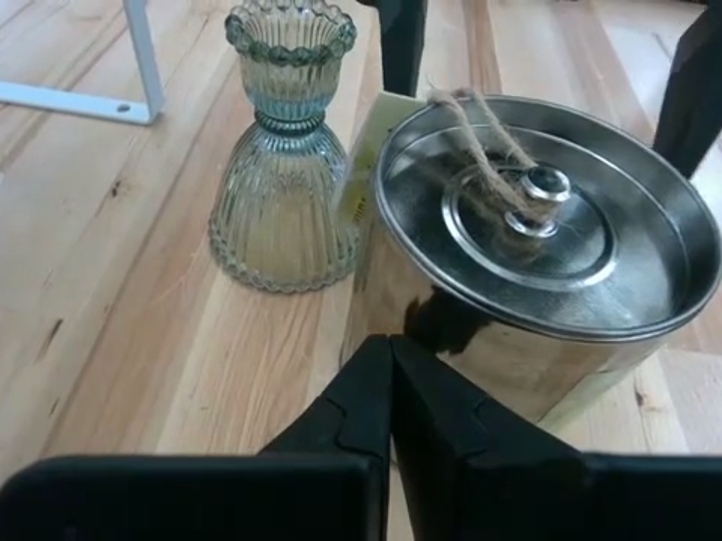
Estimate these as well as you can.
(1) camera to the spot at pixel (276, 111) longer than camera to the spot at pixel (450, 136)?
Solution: Yes
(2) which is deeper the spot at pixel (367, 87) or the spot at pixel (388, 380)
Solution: The spot at pixel (367, 87)
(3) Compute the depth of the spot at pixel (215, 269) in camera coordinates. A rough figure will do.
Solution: About 0.21 m
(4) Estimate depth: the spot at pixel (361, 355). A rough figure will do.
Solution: About 0.09 m
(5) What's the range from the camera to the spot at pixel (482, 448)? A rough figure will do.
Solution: About 0.06 m
